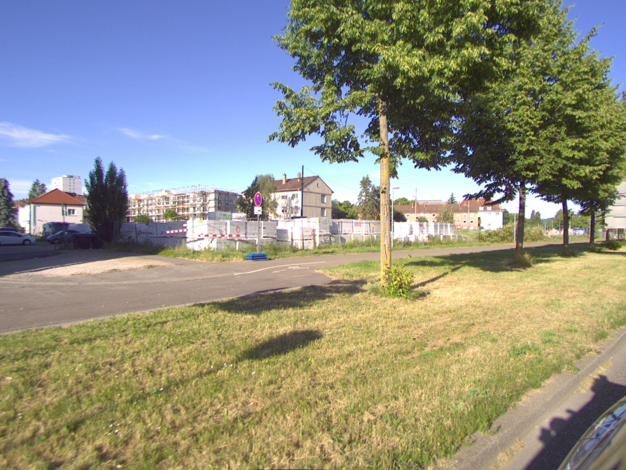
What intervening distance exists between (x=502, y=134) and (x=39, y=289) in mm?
16122

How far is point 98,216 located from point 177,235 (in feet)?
32.0

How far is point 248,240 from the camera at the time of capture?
20103mm

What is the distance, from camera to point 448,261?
17327 mm

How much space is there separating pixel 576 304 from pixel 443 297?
237cm

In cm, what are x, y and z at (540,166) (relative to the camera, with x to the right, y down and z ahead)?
(901, -262, 1587)

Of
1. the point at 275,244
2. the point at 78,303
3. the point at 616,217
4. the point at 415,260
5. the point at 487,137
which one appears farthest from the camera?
the point at 616,217

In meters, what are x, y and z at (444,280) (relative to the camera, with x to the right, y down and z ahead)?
(3.93, 1.30, 11.85)

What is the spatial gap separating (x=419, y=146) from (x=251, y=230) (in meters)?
13.4

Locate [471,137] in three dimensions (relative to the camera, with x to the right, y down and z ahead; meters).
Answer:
(6.57, -3.89, 16.46)

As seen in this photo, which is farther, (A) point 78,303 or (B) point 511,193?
(B) point 511,193

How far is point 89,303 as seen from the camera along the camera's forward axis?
24.1 feet

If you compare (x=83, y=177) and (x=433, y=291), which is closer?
(x=433, y=291)

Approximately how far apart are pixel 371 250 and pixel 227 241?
31.7 ft

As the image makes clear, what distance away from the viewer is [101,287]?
10.0m

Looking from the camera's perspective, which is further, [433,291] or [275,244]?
[275,244]

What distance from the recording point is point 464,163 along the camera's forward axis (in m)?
18.0

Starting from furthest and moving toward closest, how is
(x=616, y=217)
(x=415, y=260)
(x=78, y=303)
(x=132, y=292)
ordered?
(x=616, y=217)
(x=415, y=260)
(x=132, y=292)
(x=78, y=303)

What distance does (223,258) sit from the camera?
16.7m

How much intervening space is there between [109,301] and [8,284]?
554 cm

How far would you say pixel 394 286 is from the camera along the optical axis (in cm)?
847

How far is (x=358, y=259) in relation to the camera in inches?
734

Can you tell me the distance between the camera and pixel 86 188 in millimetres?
27177
